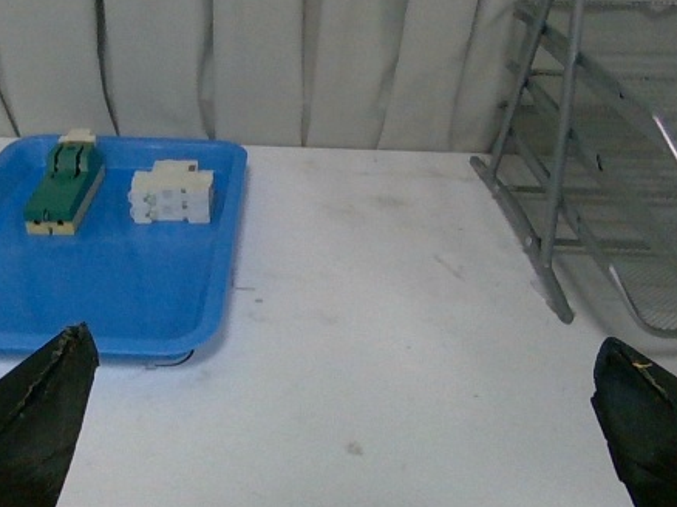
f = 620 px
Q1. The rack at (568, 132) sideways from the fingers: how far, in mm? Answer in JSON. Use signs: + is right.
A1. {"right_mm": 216}

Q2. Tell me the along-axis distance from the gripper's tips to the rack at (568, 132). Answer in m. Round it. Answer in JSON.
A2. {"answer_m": 0.36}

